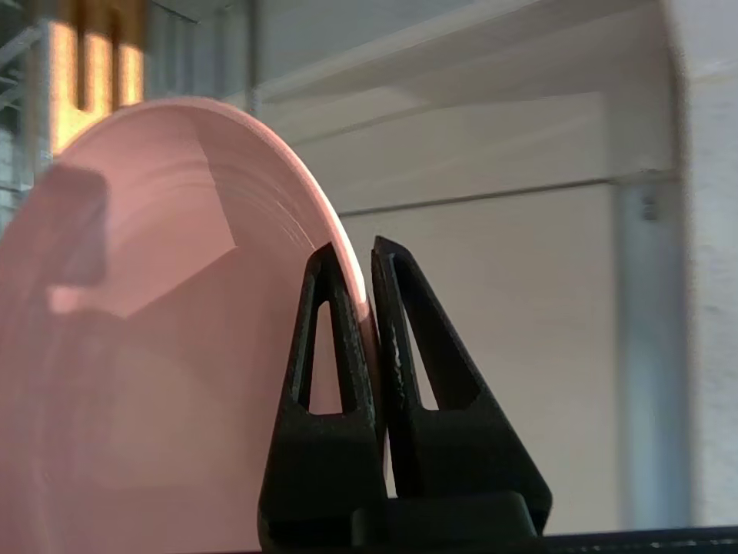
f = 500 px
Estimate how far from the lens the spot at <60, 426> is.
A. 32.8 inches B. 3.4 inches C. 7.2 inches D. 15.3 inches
C.
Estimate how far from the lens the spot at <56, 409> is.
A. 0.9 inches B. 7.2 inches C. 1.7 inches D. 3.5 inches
B.
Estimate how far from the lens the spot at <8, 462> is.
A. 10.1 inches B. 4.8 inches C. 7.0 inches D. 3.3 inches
C.
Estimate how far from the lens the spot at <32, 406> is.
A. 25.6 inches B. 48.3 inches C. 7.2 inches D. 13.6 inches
C.
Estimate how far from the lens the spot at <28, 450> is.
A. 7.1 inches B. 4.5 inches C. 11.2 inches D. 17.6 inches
A.
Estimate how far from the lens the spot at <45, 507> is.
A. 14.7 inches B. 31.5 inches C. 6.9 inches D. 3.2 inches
C.
